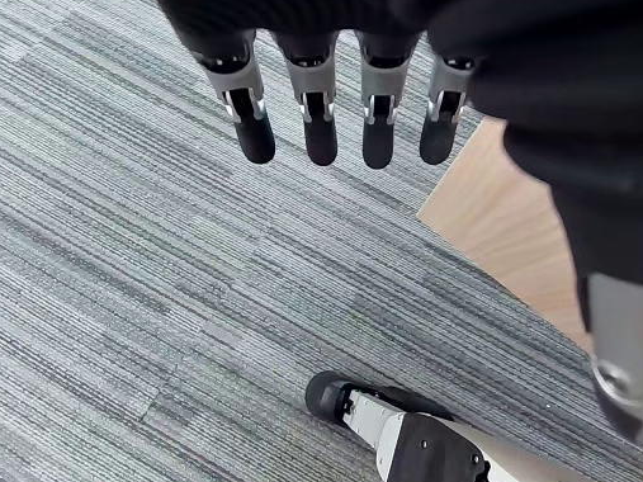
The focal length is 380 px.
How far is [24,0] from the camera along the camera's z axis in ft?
2.172

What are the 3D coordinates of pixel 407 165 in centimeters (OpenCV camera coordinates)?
(13.9, -12.1, 59.9)

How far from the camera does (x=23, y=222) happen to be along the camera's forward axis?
0.554 metres

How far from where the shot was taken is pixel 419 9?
0.170ft

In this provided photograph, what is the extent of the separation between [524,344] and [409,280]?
0.181m

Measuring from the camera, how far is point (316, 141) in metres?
0.174

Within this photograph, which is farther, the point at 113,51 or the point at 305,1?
the point at 113,51

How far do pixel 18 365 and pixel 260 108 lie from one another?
0.526 meters

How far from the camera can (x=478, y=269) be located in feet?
1.787

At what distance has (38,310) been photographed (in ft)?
1.717

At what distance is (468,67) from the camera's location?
107 millimetres

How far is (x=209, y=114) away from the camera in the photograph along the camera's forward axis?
611mm

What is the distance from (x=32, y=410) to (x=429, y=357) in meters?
0.475

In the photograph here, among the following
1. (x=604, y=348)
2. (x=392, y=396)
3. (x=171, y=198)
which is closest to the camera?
(x=604, y=348)

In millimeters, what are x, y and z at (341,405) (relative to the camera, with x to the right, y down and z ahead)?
(26, 191, 459)

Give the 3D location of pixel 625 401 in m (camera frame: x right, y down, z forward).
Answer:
(0.049, 0.026, 0.058)

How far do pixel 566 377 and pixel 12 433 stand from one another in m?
0.682

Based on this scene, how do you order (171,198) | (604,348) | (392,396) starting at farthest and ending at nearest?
(171,198) > (392,396) > (604,348)

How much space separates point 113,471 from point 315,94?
50.8 centimetres

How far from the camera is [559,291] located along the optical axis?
0.398 metres

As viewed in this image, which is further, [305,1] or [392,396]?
[392,396]

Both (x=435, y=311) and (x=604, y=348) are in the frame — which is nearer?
(x=604, y=348)

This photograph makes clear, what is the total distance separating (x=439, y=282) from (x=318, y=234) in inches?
7.34
